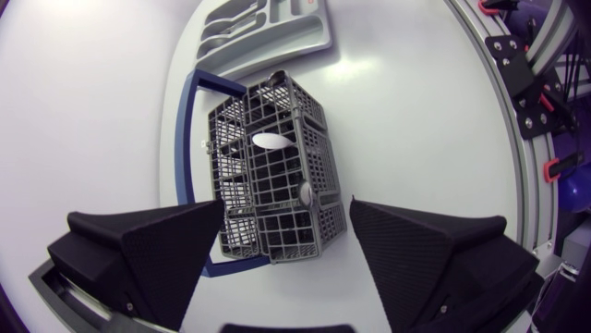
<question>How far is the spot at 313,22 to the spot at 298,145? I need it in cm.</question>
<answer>The distance is about 28.4 centimeters.</answer>
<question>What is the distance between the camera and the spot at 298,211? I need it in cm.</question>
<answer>Maybe 21.0 centimeters.</answer>
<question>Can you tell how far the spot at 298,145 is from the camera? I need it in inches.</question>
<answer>The camera is 8.7 inches from the spot at 298,145.</answer>
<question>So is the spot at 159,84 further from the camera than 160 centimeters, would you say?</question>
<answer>no</answer>
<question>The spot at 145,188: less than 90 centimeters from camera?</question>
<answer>yes</answer>
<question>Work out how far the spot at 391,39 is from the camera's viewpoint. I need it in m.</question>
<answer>Around 0.290 meters.</answer>
